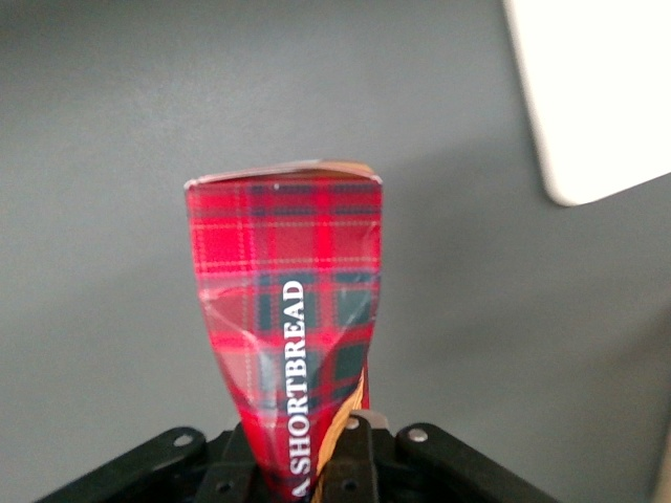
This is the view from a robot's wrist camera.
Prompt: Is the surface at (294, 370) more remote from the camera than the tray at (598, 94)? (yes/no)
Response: No

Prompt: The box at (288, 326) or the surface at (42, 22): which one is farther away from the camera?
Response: The surface at (42, 22)

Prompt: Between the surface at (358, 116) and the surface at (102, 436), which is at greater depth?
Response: The surface at (102, 436)

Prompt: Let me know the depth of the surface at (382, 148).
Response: 40.8 cm

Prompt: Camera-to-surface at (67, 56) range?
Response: 37.1 cm

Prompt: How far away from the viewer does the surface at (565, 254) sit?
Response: 45.0 cm

